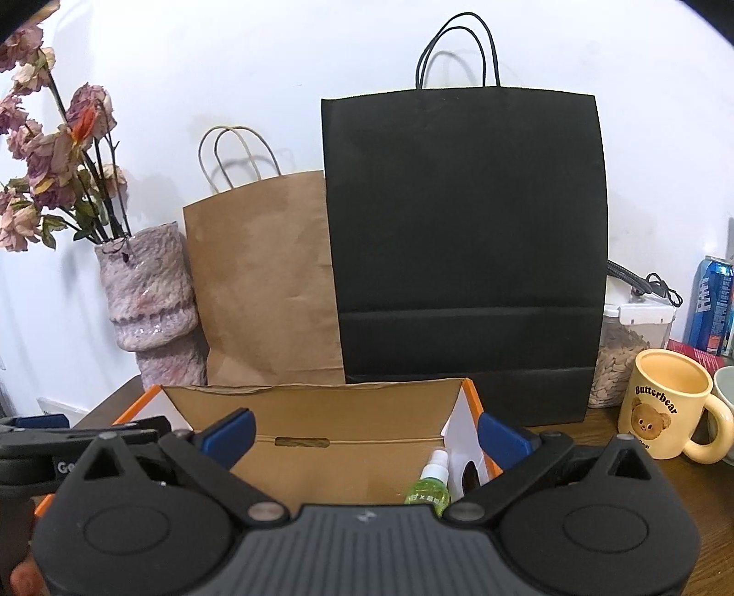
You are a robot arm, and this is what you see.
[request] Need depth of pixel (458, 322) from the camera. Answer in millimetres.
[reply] I'd estimate 304 mm.
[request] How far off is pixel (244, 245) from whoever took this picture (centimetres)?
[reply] Its depth is about 36.5 cm.
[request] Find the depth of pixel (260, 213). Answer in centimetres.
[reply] Close to 35.0 cm.
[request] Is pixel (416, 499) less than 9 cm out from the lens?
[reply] No.
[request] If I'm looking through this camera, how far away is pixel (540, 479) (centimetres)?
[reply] The camera is 6.6 cm from pixel (540, 479).
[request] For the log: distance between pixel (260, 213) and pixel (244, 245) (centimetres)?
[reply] The distance is about 4.2 cm.
